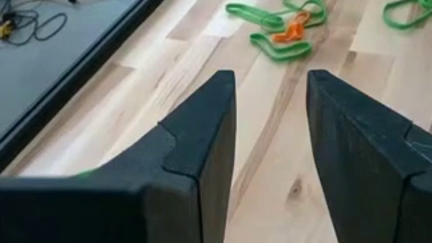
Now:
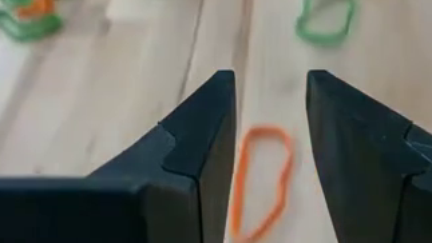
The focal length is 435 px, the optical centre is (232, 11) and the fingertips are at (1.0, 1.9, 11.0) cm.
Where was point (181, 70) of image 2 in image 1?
[430, 110]
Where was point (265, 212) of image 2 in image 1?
out of view
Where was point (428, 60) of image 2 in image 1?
out of view
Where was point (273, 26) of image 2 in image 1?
out of view
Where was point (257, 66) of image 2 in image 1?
out of view
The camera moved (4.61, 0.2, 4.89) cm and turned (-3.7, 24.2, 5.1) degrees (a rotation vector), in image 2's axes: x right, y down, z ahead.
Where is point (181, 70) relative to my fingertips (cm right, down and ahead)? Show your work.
Same point in image 1: (430, 110)
Lens distortion: small
With the camera's turn undone = (430, 110) rotated by (3.7, -24.2, -5.1) degrees = (239, 64)
Disparity in x = 239 - 181 = 58 px
Pixels from centre = 239 - 232 = 7 px
Depth = (focal length * move right - pixels from centre * move ahead) / disparity = (435 * 4.61 - 7 * 4.89) / 58 = (2005.35 - 34.23) / 58 = 1971.12 / 58 = 34.0 cm
Right of the camera = (x - centre x) * depth / focal length = (181 - 232) * 34.0 / 435 = -4.0 cm
Down from the camera = (y - centre y) * depth / focal length = (70 - 11) * 34.0 / 435 = 4.6 cm
Offset = (right, down, depth) - fingertips = (-4.0, 4.6, 34.0) - (1.0, 1.9, 11.0) = (-5.0, 2.7, 23.0) cm
Between the fingers? no
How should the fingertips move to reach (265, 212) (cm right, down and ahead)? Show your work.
Same point in image 1: out of view, so can't triangulate
Estimated depth: about 24.8 cm
Right of the camera = (x - centre x) * depth / focal length = (265 - 232) * 24.8 / 435 = 1.9 cm
Down from the camera = (y - centre y) * depth / focal length = (212 - 11) * 24.8 / 435 = 11.5 cm
Offset = (right, down, depth) - fingertips = (1.9, 11.5, 24.8) - (1.0, 1.9, 11.0) = (0.9, 9.6, 13.8) cm
Between the fingers? no
